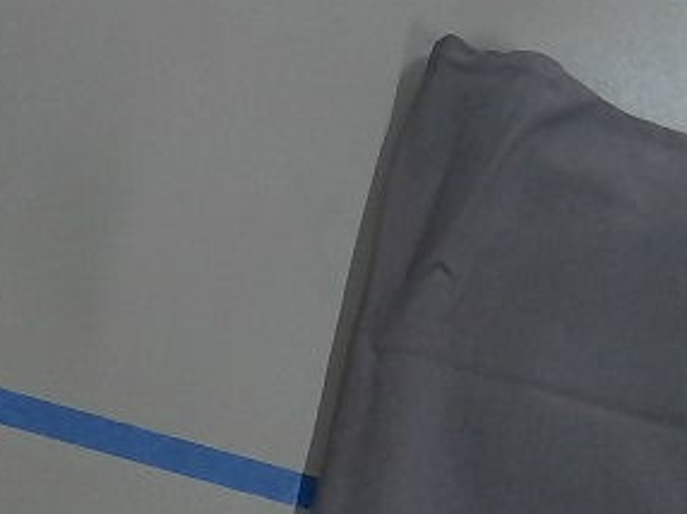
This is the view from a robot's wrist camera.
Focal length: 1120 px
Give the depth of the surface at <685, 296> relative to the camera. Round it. The surface at <685, 296> appears at a camera distance of 38 centimeters.
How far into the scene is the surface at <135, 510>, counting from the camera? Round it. The camera's distance to the surface at <135, 510> comes out to 32 centimeters.
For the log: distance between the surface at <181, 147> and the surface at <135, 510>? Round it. The distance from the surface at <181, 147> to the surface at <135, 510> is 12 centimeters.
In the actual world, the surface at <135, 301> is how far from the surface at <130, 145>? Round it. The distance from the surface at <135, 301> to the surface at <130, 145> is 5 centimeters.
